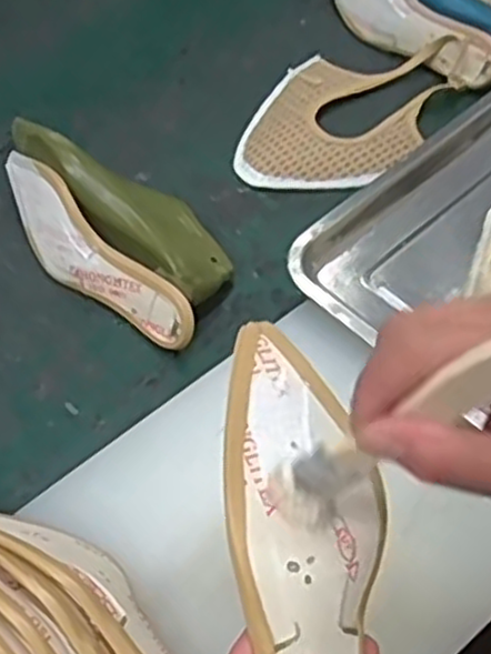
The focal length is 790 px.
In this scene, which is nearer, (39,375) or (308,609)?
(308,609)

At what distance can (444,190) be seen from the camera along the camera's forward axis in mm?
674

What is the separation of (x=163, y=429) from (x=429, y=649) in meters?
0.27

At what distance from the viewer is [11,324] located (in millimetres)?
653

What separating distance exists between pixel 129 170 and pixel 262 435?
1.603ft

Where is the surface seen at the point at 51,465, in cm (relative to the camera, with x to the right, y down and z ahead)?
(-14.5, 10.4, 57.5)

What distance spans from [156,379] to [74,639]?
0.837ft

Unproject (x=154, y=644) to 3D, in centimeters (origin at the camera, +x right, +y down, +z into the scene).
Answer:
(-5.0, 17.6, 42.5)

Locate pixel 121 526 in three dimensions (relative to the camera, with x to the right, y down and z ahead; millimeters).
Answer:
(-99, 160, 617)

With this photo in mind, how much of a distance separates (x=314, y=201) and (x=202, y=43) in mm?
266

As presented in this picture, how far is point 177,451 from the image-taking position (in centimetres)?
64.7

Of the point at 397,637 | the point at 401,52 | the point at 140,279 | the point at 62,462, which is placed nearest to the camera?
the point at 397,637

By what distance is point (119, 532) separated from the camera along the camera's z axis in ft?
2.02

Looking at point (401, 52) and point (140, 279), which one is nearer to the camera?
point (140, 279)

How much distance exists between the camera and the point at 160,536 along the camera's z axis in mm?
622

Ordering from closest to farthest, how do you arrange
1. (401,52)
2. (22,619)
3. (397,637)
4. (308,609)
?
(308,609) < (22,619) < (397,637) < (401,52)

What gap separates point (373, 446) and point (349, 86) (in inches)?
24.99

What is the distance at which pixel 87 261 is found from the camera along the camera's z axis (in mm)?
652

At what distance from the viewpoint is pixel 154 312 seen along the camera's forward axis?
634 millimetres

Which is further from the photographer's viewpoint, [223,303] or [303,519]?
[223,303]

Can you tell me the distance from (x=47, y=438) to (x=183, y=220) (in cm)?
22.2

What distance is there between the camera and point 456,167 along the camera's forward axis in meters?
0.70

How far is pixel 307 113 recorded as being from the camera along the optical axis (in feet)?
2.61
